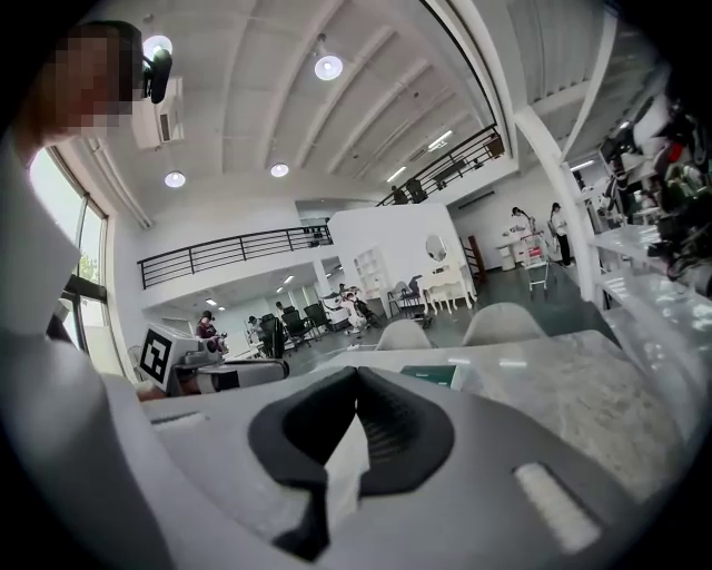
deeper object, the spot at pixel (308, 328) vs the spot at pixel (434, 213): the spot at pixel (308, 328)
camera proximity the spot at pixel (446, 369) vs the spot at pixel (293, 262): the spot at pixel (446, 369)
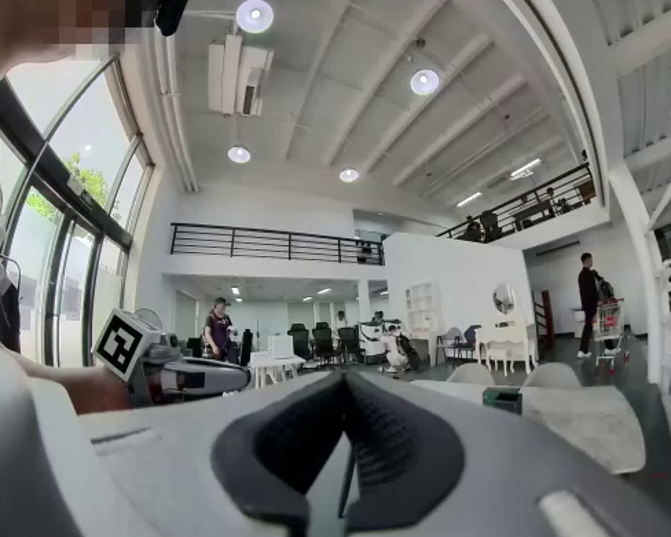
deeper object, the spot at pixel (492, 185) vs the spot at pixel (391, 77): the spot at pixel (492, 185)
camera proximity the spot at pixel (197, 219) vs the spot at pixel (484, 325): the spot at pixel (484, 325)
